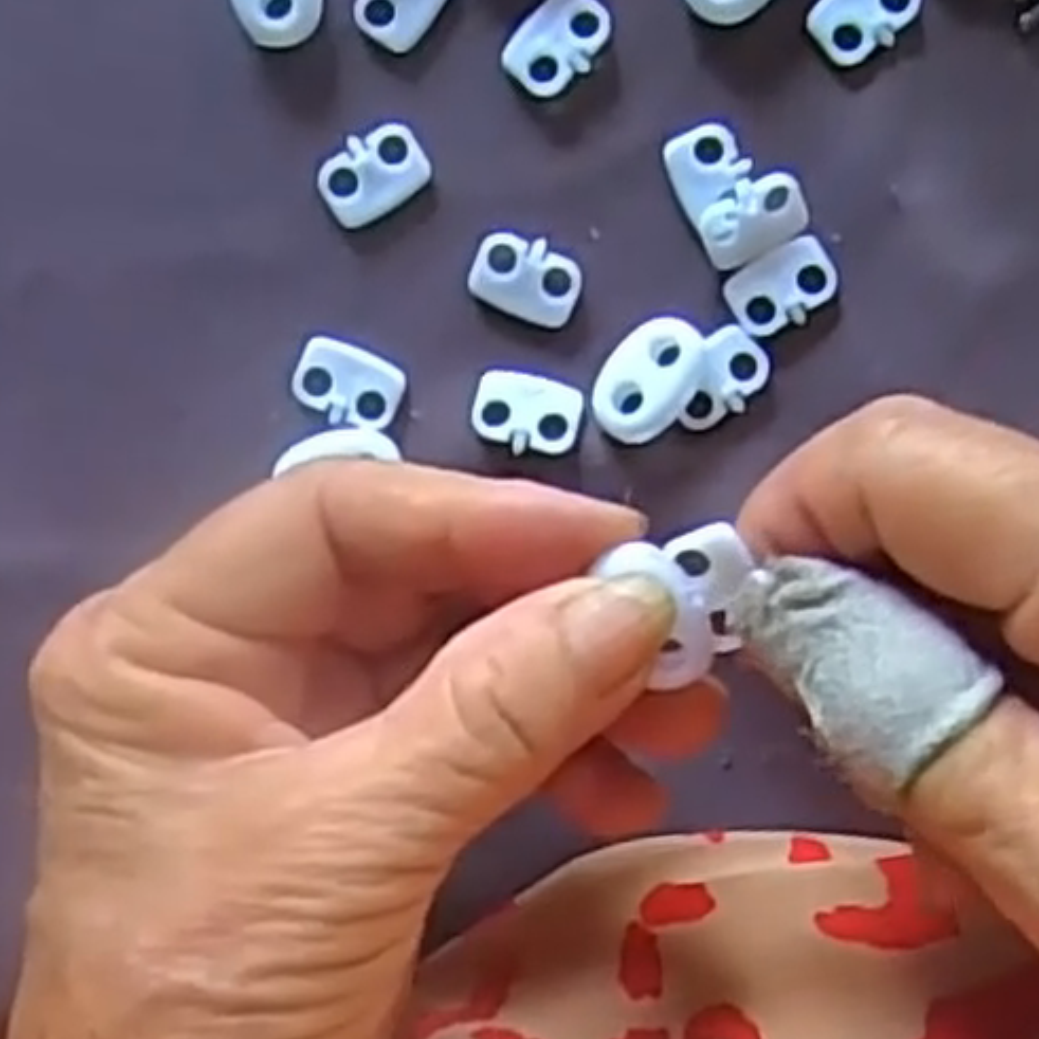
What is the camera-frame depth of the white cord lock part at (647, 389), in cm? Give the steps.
Edges: (692, 325), (604, 434)
True span across the line of sight ~ 2.4 cm
Span in the image = sqrt((692 - 604)**2 + (434 - 325)**2) = 140 px
Focal length ~ 1550 px
Distance = focal length * true span / span in the image = 1550 * 2.4 / 140 = 26.6 cm
